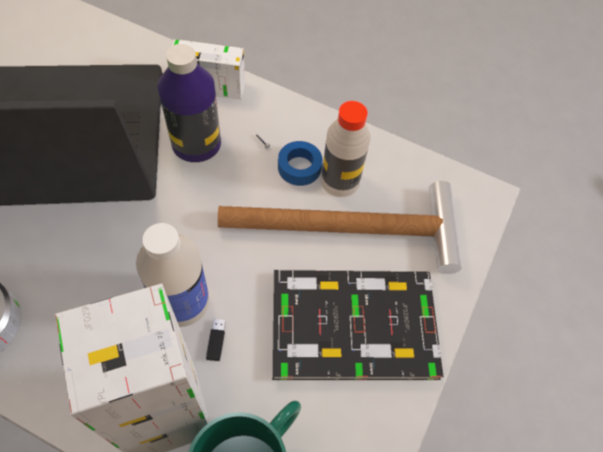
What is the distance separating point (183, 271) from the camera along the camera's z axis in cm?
51.5

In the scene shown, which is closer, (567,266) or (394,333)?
(394,333)

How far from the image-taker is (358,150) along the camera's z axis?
61.7 centimetres

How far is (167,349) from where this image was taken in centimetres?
37.8

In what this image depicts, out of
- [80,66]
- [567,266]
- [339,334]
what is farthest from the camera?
[567,266]

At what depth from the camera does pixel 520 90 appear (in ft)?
6.62

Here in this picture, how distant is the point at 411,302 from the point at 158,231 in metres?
0.28

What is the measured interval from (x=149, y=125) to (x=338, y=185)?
0.815ft

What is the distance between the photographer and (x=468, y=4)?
7.326 feet

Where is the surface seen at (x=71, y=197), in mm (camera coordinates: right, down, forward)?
(-259, -32, 652)

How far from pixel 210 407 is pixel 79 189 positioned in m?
0.28

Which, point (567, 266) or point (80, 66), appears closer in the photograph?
point (80, 66)

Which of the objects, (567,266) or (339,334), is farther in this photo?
(567,266)

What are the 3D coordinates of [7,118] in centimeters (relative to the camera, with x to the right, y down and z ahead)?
(-25.1, -9.1, 49.6)

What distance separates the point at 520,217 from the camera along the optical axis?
1.75m

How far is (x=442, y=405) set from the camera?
144.7cm

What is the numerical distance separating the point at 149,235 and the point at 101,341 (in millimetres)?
135

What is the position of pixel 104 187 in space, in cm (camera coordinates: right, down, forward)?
(-21.6, -4.2, 63.2)

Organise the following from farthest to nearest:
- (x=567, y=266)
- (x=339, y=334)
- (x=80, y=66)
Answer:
(x=567, y=266), (x=80, y=66), (x=339, y=334)

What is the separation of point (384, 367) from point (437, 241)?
16.0cm

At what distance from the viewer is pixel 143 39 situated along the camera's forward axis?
807 millimetres

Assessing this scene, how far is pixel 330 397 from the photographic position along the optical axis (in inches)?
22.44

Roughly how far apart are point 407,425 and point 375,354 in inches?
2.94
